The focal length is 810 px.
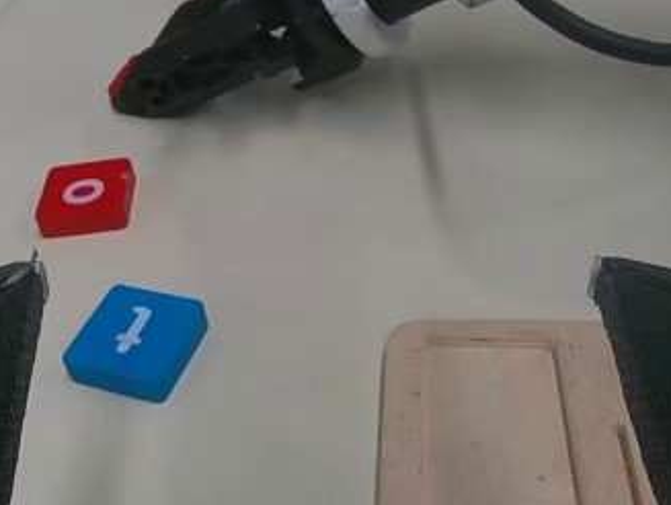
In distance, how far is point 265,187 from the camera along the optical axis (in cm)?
28.6

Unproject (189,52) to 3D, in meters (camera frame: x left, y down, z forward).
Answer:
(0.056, -0.077, 0.305)

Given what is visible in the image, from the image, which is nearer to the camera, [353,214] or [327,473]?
[327,473]

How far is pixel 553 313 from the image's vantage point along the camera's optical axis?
22.9 cm

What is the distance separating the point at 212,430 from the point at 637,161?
0.166 metres

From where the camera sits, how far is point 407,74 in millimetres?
334

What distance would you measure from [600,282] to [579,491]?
9.6 cm

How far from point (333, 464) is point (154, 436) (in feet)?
0.155

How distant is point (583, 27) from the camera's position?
0.242m

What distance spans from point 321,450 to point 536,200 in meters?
0.115

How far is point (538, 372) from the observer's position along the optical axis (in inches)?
8.31

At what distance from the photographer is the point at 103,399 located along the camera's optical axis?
0.219m

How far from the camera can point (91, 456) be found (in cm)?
20.4

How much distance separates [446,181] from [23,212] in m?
0.154

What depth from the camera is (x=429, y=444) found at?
0.195m

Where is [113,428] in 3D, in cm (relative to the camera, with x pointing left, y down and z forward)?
(5.9, 4.6, 21.0)

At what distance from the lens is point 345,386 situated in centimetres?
21.5

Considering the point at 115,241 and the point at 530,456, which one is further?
the point at 115,241

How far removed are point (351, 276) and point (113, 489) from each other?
0.094 meters

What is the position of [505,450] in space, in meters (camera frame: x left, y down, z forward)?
(-0.039, 0.046, 0.193)

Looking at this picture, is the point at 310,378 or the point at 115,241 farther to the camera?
the point at 115,241
